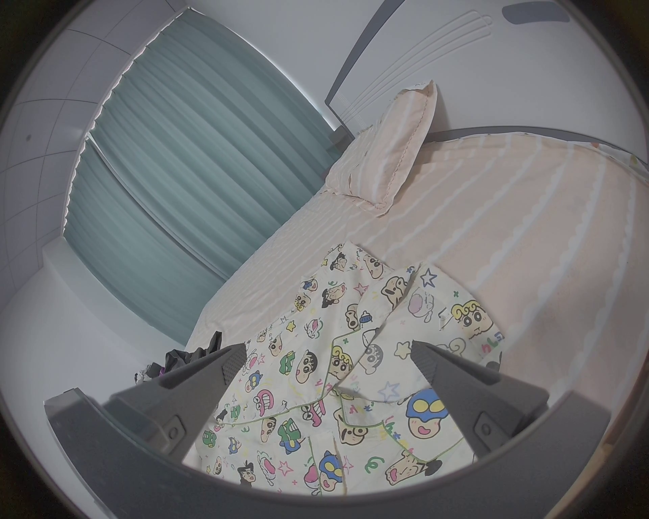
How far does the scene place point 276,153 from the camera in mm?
1316

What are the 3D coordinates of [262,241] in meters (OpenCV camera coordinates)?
(-0.586, -0.176, 1.612)

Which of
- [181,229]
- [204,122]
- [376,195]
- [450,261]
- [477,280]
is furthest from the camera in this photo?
[181,229]

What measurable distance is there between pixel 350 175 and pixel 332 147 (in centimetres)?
108.6

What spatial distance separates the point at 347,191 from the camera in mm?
622

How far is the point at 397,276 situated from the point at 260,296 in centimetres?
51.7

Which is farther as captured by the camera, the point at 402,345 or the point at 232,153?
the point at 232,153

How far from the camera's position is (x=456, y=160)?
1.116ft

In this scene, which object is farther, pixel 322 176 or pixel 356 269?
pixel 322 176

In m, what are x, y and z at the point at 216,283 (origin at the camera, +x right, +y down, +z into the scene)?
(-1.160, 0.252, 1.696)

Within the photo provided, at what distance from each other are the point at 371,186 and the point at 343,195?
0.278 m

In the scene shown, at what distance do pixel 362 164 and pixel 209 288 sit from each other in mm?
1938

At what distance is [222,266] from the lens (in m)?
1.635

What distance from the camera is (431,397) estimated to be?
11.3 cm

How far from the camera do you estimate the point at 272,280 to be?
2.086ft

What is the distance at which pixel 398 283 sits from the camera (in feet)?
0.756

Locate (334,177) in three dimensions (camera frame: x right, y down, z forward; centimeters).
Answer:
(5.2, -40.5, 81.0)

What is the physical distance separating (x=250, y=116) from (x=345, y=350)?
170.9cm

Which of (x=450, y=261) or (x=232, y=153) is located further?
(x=232, y=153)

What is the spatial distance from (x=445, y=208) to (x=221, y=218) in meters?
1.672

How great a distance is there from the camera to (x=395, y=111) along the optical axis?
1.342 feet

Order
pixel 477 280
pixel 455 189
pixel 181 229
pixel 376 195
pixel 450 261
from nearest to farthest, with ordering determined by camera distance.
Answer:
pixel 477 280 < pixel 450 261 < pixel 455 189 < pixel 376 195 < pixel 181 229

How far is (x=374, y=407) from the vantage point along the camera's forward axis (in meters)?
0.154
